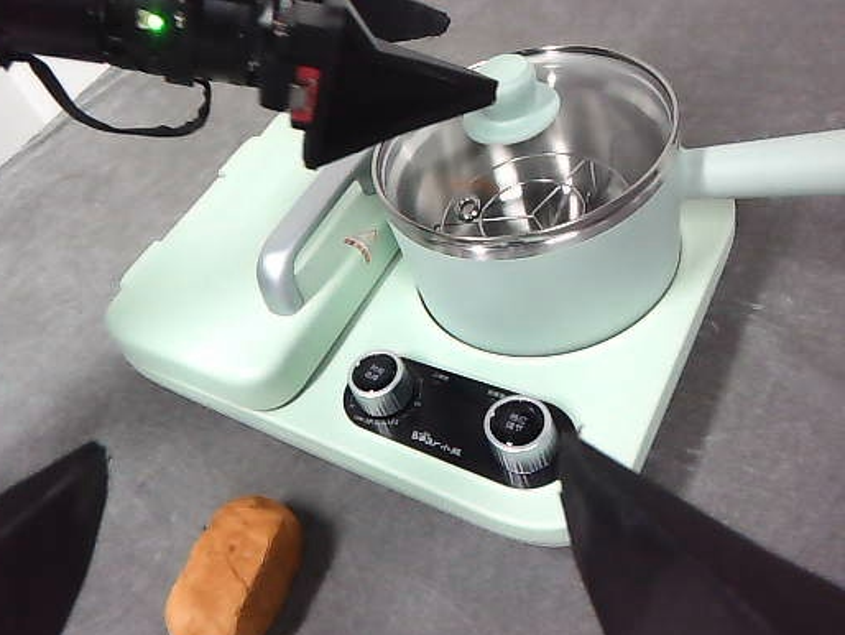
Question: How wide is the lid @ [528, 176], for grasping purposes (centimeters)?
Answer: 9.9 cm.

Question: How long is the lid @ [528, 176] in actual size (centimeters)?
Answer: 15.3 cm.

